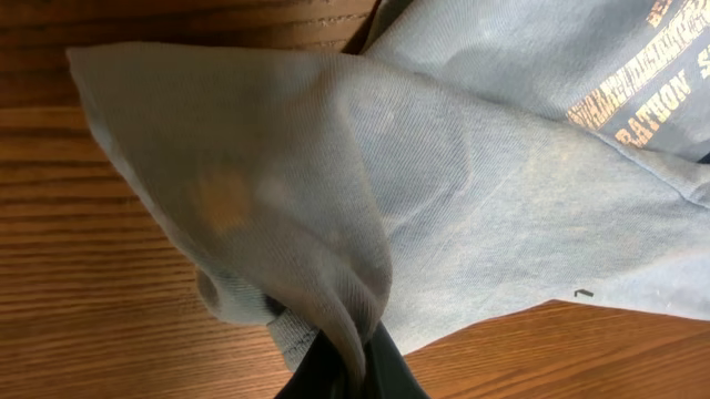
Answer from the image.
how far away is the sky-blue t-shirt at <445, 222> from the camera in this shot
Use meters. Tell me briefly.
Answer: Around 0.145 m.
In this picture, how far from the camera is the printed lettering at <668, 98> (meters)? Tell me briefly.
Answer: Close to 0.144 m.
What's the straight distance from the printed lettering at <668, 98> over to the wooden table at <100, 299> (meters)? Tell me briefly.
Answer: roughly 0.233 m
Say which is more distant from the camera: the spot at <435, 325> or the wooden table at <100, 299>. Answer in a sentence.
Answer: I'd go with the spot at <435, 325>.
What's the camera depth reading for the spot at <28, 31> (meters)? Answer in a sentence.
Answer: That's 0.091 m.
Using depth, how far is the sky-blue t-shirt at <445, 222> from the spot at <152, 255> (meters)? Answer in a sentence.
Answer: The distance is about 0.110 m.
